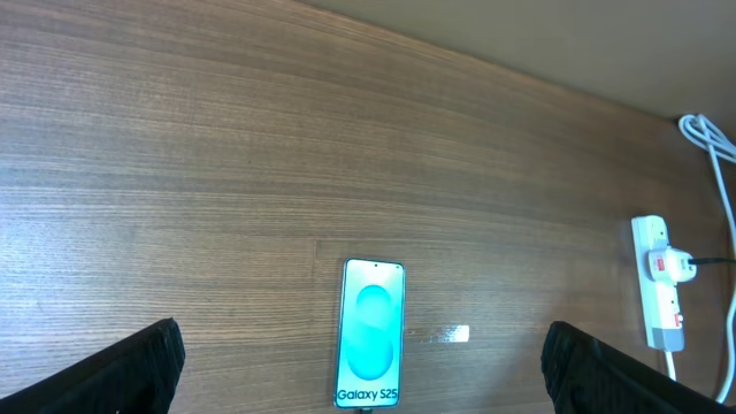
<question>In this image, is the phone located at (372, 314) less than 17 centimetres from the tips of the fingers?</question>
<answer>no</answer>
